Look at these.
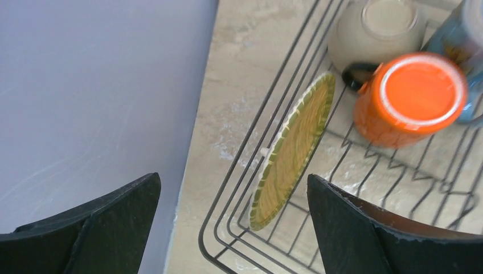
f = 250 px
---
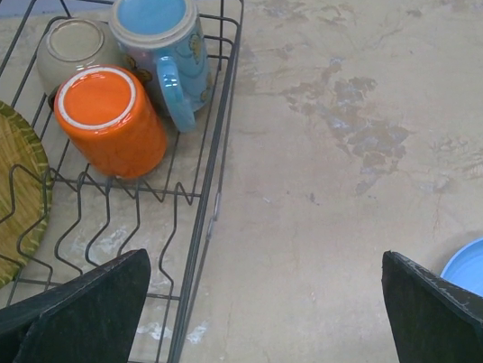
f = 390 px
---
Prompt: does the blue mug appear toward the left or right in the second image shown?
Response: Left.

